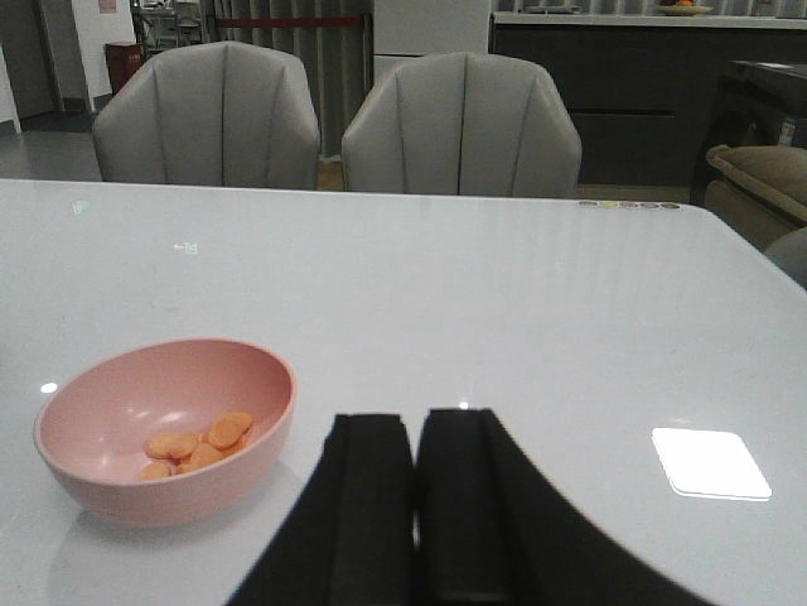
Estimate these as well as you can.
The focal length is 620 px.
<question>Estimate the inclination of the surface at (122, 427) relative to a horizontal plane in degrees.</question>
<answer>53</answer>
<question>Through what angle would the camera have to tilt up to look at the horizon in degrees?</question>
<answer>27</answer>
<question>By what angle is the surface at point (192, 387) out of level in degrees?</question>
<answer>57</answer>
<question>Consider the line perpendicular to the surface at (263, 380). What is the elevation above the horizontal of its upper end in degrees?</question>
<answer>17</answer>
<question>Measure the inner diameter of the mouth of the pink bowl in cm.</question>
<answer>12.5</answer>
